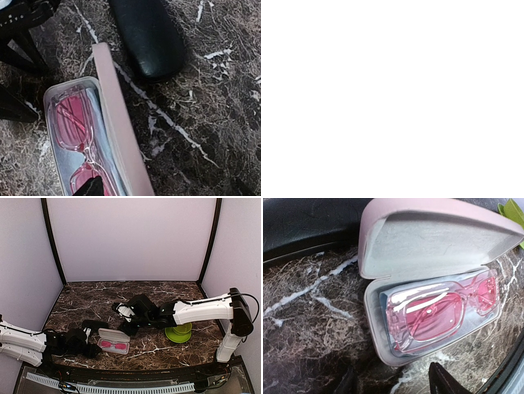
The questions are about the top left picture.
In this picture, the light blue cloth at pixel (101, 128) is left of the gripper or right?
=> left
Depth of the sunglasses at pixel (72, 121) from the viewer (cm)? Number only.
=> 21
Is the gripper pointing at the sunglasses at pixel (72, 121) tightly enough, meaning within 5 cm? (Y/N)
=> N.
